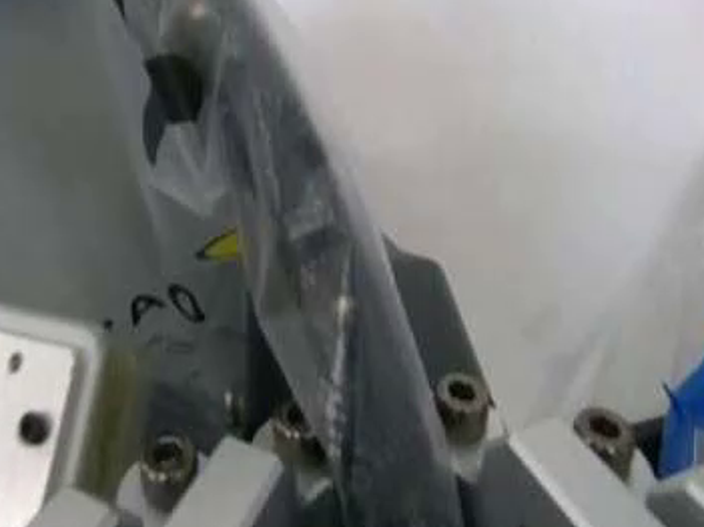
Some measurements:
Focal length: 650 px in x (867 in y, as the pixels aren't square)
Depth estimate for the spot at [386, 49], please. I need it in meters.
around 0.39 meters

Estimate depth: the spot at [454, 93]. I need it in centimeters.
around 41 centimeters

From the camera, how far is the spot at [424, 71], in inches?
around 16 inches

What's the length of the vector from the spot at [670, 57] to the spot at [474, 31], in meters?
around 0.13 meters

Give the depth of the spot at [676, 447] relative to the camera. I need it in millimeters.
around 430 millimeters

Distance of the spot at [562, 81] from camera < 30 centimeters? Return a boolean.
false

